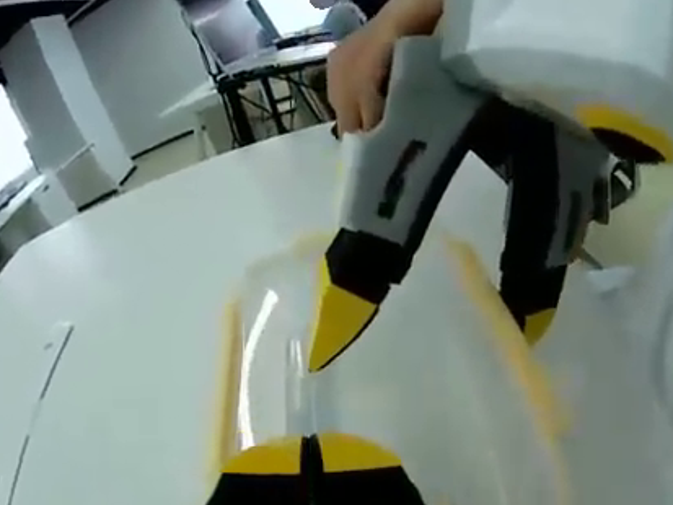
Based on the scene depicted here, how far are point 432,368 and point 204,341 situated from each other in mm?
184

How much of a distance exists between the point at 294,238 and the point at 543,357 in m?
0.258

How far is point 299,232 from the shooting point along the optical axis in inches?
14.17

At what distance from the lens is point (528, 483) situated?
0.131m

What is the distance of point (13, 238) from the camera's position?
5.933ft

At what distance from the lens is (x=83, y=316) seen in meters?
0.340

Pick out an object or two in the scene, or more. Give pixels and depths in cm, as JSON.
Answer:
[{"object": "yellow-trimmed lid", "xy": [427, 375], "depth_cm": 20.2}, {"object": "round white tabletop", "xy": [101, 375], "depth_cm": 25.8}]

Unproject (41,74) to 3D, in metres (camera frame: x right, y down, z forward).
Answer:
(-2.974, -1.965, 2.207)

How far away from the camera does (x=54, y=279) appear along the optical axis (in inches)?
17.84

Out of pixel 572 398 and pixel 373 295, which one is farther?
pixel 572 398

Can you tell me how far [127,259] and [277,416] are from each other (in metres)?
0.348

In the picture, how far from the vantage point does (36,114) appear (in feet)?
8.073

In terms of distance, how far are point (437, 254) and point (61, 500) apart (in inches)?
15.22

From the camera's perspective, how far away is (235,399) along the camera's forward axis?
21.5 centimetres

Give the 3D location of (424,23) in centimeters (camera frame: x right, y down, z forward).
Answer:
(3.1, -7.7, 9.4)

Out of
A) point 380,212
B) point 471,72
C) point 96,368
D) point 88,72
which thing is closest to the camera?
point 471,72

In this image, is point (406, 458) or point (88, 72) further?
point (88, 72)

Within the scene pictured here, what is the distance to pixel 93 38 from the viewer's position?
113.57 inches
